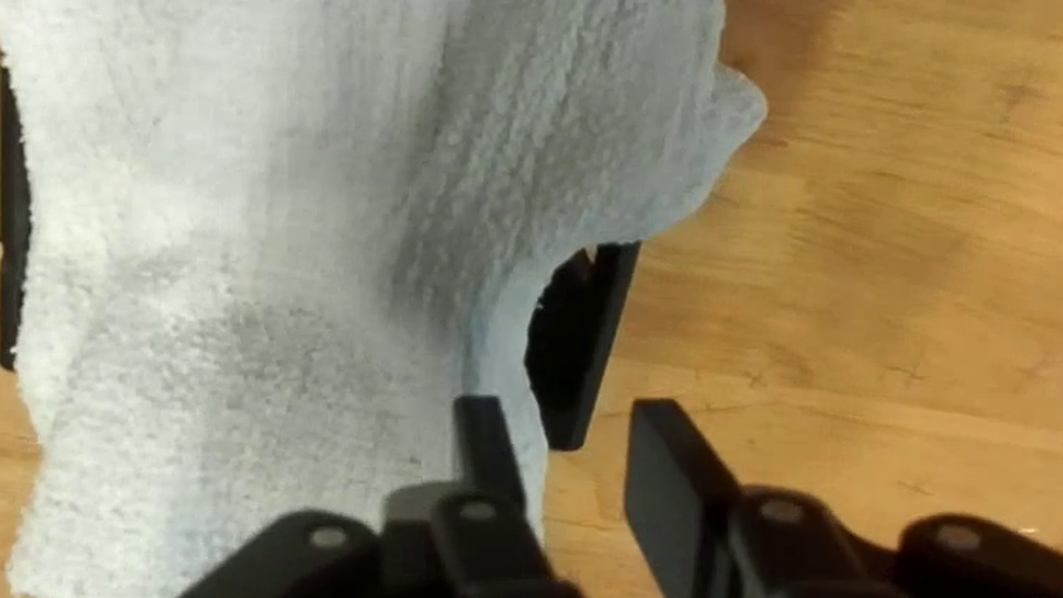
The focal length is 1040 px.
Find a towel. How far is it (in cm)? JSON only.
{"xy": [321, 150], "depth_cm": 18.4}
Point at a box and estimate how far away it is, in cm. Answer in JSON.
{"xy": [583, 354], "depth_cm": 23.1}
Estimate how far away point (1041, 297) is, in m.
0.369
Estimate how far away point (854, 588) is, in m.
0.103
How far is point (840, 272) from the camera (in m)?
0.365
